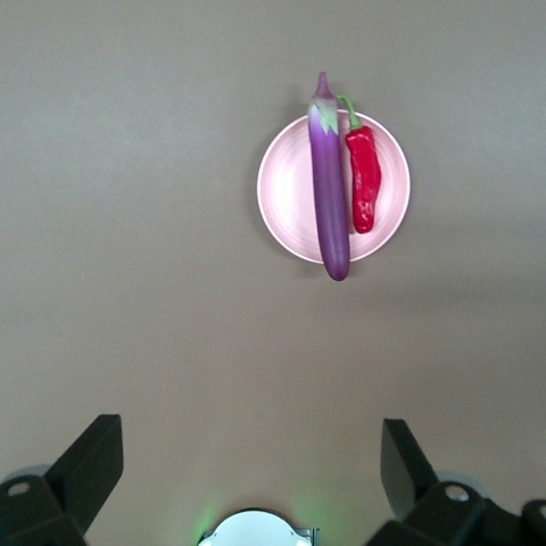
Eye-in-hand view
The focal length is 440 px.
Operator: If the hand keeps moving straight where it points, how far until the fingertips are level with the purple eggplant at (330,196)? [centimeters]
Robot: Still 39.2 cm.
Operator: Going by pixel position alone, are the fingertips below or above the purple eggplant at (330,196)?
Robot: In the image, the fingertips are below the purple eggplant at (330,196).
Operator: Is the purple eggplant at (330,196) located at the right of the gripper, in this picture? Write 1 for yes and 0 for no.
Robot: 1
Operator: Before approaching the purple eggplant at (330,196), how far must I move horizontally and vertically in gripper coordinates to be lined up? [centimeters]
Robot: Shift 7.2 cm right and 12.9 cm up.
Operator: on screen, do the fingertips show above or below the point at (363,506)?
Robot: In the camera image, the fingertips are above the point at (363,506).
